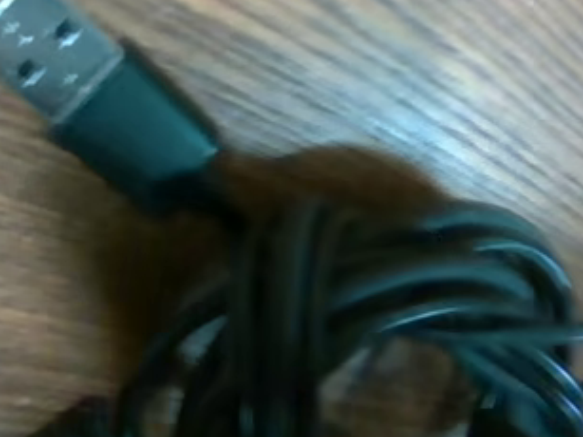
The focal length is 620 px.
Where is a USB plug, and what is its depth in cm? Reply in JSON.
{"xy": [128, 124], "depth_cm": 7.9}
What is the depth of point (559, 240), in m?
0.137
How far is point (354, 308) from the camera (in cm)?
8.9
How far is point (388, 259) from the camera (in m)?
0.093
